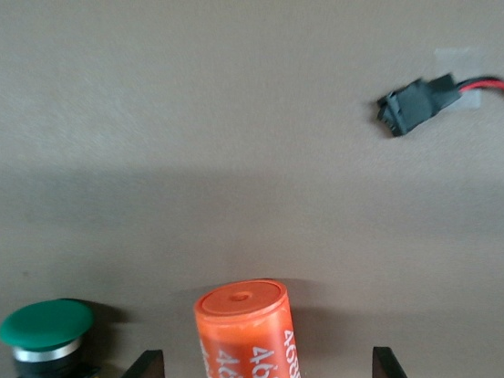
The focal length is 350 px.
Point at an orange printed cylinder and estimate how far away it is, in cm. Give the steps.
Location: (250, 355)
Endpoints: (206, 369), (297, 355)
Size in pixels = √((297 − 206)² + (369 − 355)²) = 92 px
Physical size ≈ 4.4 cm
Depth = focal length × physical size ÷ size in pixels = 350 × 4.4 ÷ 92 = 16.7 cm
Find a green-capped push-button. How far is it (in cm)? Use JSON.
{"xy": [45, 341], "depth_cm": 17.3}
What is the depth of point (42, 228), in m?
0.19
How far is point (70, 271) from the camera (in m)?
0.20
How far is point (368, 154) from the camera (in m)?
0.19
